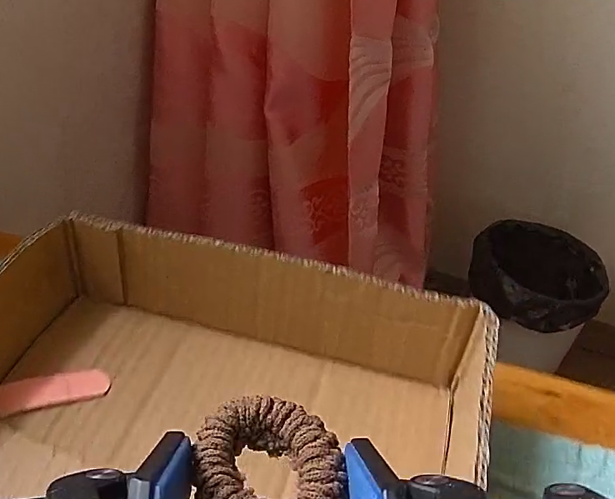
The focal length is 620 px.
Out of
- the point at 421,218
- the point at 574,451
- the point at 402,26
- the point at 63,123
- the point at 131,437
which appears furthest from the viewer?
the point at 421,218

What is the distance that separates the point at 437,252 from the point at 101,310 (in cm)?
93.8

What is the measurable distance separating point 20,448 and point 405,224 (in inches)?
29.52

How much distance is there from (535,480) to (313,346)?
0.148m

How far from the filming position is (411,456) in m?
0.302

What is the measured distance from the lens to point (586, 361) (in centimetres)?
117.6

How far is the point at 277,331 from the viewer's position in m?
0.355

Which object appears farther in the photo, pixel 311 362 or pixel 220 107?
pixel 220 107

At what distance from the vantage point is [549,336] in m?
1.003

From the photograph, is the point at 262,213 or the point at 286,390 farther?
the point at 262,213

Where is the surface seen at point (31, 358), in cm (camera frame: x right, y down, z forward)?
(-15.7, 6.0, 32.5)

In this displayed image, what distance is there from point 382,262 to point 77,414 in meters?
0.693

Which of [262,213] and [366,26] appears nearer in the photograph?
[366,26]

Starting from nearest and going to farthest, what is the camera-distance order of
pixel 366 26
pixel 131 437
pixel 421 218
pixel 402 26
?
pixel 131 437
pixel 366 26
pixel 402 26
pixel 421 218

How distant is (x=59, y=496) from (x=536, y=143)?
1104 mm

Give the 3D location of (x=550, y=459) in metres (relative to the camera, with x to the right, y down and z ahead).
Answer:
(0.141, 0.117, 0.321)

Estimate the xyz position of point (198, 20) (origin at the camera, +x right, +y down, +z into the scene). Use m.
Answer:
(-0.125, -0.275, 0.698)

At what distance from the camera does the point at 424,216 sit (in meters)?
0.980

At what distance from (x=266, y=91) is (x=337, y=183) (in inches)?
5.94

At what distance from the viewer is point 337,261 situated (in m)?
0.832

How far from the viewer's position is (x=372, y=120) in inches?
30.05

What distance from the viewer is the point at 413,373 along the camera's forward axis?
13.63 inches

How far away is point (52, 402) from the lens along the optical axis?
0.300 metres
